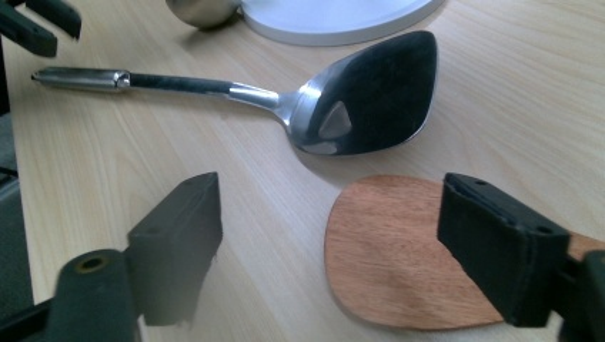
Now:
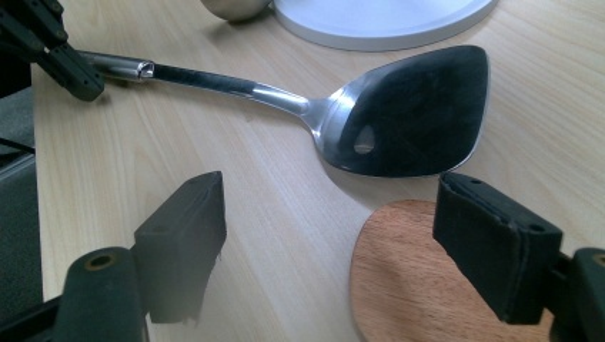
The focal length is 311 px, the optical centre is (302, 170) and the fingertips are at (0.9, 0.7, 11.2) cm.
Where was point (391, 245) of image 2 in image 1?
[361, 218]
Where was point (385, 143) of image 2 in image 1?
[350, 125]
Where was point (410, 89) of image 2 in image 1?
[370, 75]
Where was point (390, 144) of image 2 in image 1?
[354, 126]
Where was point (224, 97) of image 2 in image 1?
[200, 99]
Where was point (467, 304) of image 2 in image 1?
[432, 262]
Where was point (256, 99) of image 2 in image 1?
[230, 97]
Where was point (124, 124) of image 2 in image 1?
[104, 132]
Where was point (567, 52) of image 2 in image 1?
[512, 32]
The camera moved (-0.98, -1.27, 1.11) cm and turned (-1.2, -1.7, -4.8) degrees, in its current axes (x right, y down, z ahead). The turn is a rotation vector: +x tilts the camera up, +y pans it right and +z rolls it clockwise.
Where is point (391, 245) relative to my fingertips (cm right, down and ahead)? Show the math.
Match in image 1: (361, 218)
Lens distortion: small
Corrected for the turn = (361, 218) rotated by (1.2, 1.7, 4.8) degrees = (366, 217)
Shift in y = 217 - 245 = -28 px
Pixels from centre = 217 - 170 = 47 px
Depth = (focal length * move down - pixels from centre * move ahead) / shift = (311 * (-1.27) - 47 * 1.11) / (-28) = (-394.97 - 52.17) / (-28) = -447.14 / (-28) = 16.0 cm
Right of the camera = (x - centre x) * depth / focal length = (391 - 302) * 16.0 / 311 = 4.6 cm
Down from the camera = (y - centre y) * depth / focal length = (245 - 170) * 16.0 / 311 = 3.9 cm
From the fingertips = (right, down, depth) - fingertips = (4.6, 3.9, 16.0) - (0.9, 0.7, 11.2) = (3.7, 3.2, 4.8) cm
Between the fingers? no
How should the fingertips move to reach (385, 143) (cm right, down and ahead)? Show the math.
Match in image 1: (350, 125)
Lens distortion: small, but the shift is too small to rely on once the turn is undone
Estimated depth ≈ 17.3 cm
Right of the camera = (x - centre x) * depth / focal length = (385 - 302) * 17.3 / 311 = 4.6 cm
Down from the camera = (y - centre y) * depth / focal length = (143 - 170) * 17.3 / 311 = -1.5 cm
From the fingertips = (right, down, depth) - fingertips = (4.6, -1.5, 17.3) - (0.9, 0.7, 11.2) = (3.7, -2.2, 6.1) cm
Between the fingers? no
